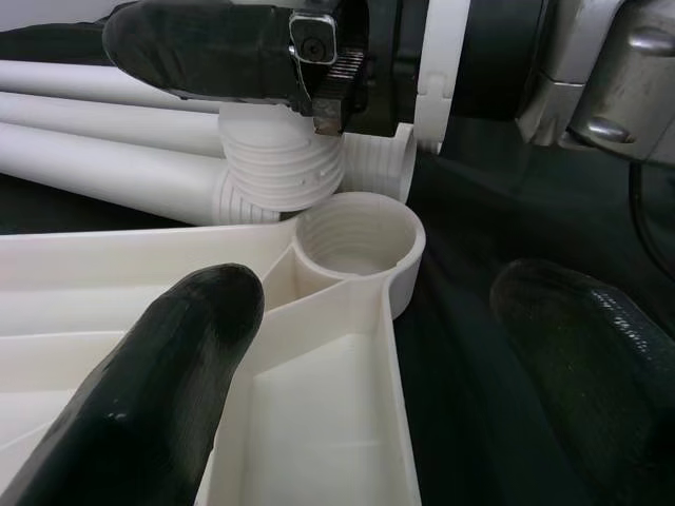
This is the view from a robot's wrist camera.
- Where along the depth axis is pixel <602, 94>, counting from the camera (millimeters)?
- Roughly 110mm.
- Between pixel <120, 133> and pixel <419, 244>, what's the distance (millimeters)?
- Roughly 196mm.
- Say which is more distant from the camera: pixel <120, 133> or pixel <419, 244>.
- Pixel <120, 133>.
- Estimate the distance from the camera to pixel <196, 421>. (in millimeters)
- Roughly 67mm.
